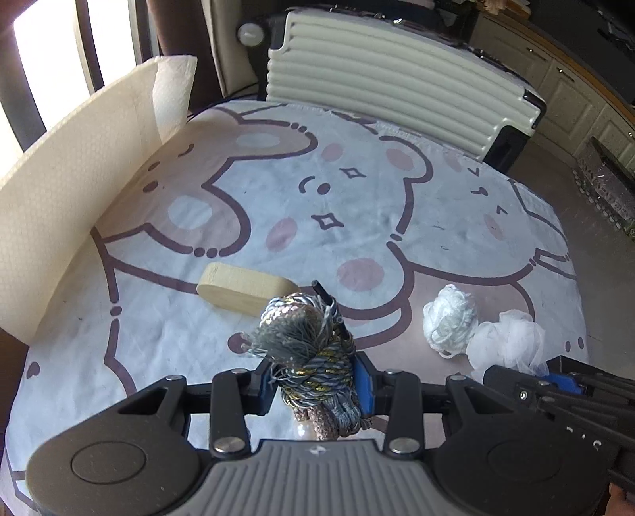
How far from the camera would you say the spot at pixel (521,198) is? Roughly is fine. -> approx. 42 centimeters
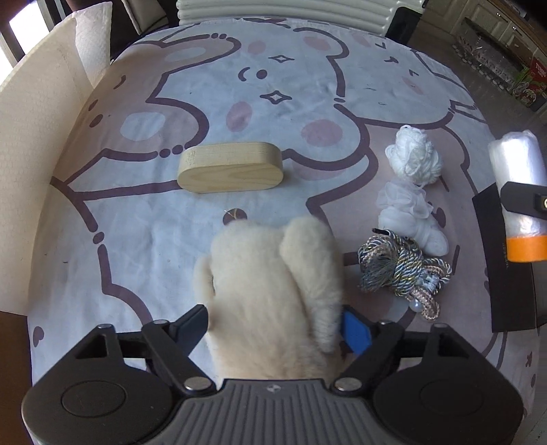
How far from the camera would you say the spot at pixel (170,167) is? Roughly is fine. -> approx. 23 centimeters
